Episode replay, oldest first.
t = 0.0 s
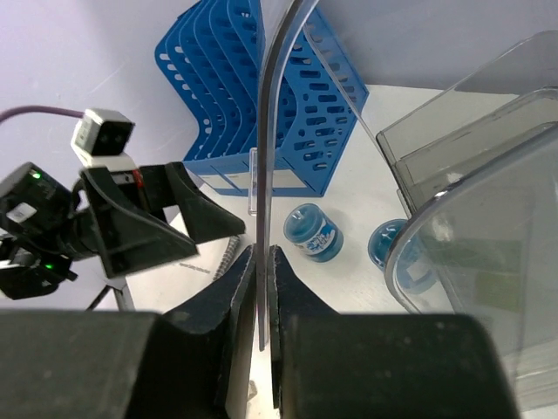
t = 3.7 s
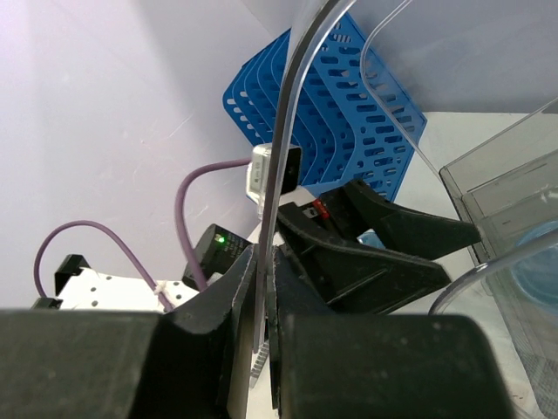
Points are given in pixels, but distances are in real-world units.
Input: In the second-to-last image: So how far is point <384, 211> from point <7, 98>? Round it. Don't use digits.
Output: Seventy-five centimetres
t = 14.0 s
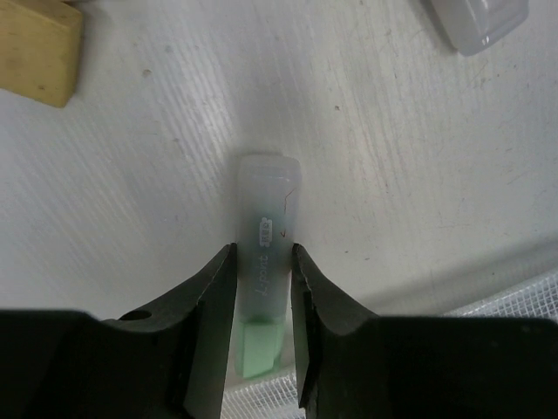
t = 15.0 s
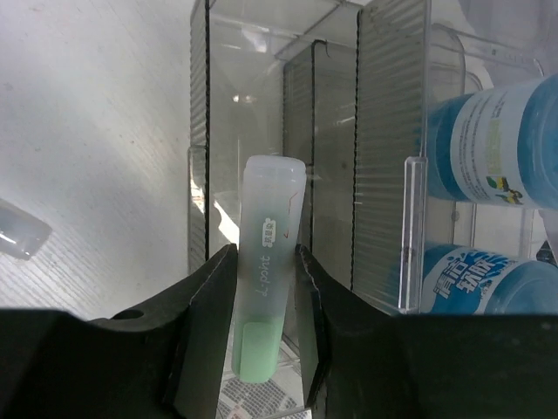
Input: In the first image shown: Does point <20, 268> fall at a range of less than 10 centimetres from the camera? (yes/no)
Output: No
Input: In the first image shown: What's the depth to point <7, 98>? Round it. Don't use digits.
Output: Sixty-seven centimetres
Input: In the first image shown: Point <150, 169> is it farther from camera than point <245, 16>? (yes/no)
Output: No
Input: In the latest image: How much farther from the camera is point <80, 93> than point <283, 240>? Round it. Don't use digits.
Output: Eight centimetres
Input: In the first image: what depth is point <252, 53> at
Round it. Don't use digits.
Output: Fifty-eight centimetres
